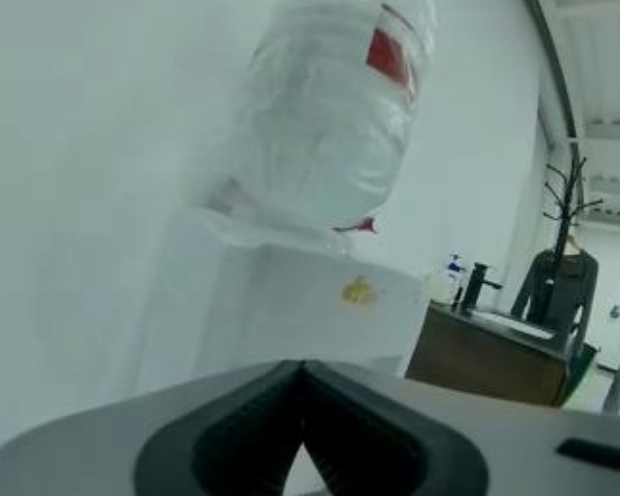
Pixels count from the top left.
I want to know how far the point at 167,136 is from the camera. Approx. 389 millimetres
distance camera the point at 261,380 Approx. 94 millimetres
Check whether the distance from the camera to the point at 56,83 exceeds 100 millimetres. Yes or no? Yes
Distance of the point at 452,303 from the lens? Approx. 954 millimetres
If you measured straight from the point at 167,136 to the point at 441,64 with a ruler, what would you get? Approx. 822 millimetres
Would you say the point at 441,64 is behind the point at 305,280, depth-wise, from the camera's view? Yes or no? Yes
